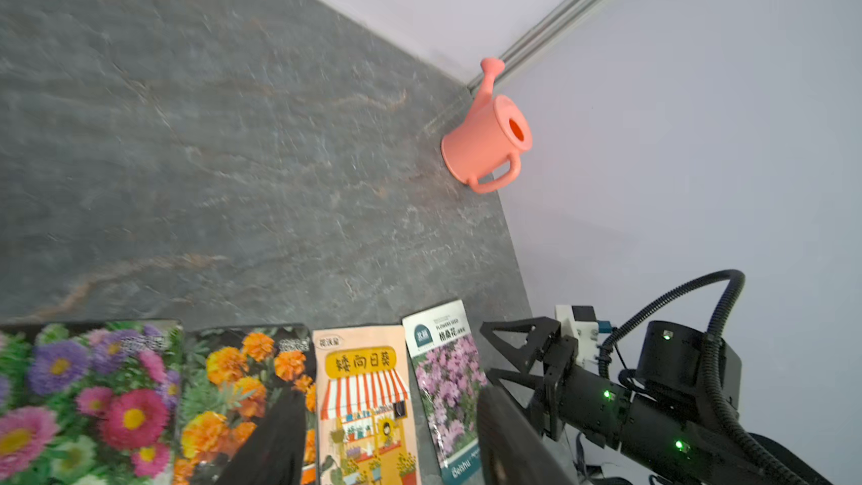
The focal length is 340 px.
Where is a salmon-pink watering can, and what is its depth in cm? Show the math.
Position in the image: (490, 139)
Edges: (466, 115), (530, 147)
Apparent size = √((530 − 466)² + (147 − 115)²) = 72 px
Real size ≈ 11.4 cm
Distance = focal length × real size ÷ apparent size = 340 × 11.4 ÷ 72 = 53.8 cm
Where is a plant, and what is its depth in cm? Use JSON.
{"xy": [405, 459], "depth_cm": 34.4}
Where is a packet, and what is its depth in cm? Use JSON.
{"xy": [443, 350], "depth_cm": 43.1}
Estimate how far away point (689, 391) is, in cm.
27.9
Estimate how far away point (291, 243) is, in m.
0.353
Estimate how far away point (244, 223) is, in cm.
32.8
